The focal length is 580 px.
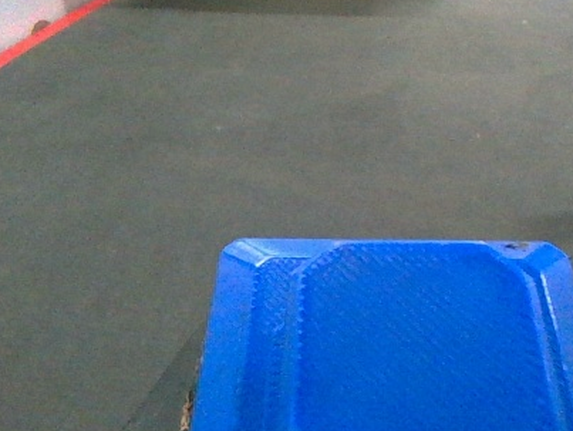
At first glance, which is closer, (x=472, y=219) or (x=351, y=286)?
(x=351, y=286)

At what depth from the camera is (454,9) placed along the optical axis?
1001 mm

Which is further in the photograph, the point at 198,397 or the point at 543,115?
the point at 543,115

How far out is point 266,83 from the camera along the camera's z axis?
751mm

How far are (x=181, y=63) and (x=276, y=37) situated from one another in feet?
0.552

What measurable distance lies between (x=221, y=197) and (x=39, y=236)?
0.516 feet

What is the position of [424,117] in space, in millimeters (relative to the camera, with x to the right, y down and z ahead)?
(159, -113, 651)

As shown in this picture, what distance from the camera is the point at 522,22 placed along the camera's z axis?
36.70 inches

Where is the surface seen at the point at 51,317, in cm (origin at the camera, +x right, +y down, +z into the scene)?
(-16.5, 7.2, 42.2)

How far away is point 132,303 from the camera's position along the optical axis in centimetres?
42.9

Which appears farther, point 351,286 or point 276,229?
point 276,229

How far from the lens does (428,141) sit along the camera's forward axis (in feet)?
1.981

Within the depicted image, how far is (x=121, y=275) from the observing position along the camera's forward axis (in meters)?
0.456

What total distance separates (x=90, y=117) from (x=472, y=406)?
2.266 ft

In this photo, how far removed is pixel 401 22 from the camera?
3.103ft

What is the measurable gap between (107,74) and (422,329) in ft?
2.655

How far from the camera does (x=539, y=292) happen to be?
6.9cm

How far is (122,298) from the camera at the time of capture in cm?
43.4

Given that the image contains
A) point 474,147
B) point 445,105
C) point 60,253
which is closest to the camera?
point 60,253

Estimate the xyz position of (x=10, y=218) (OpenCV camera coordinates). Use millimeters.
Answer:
(-245, 2, 528)

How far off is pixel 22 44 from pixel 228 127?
0.480 metres

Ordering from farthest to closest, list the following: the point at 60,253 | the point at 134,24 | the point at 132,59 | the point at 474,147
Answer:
the point at 134,24, the point at 132,59, the point at 474,147, the point at 60,253
